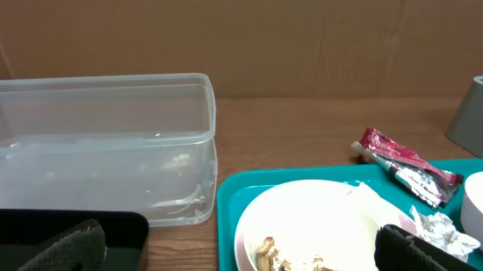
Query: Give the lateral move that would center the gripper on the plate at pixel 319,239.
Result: right: 3.0 inches
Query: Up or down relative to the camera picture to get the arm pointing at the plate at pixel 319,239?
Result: down
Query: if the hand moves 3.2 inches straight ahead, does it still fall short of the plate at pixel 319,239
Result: yes
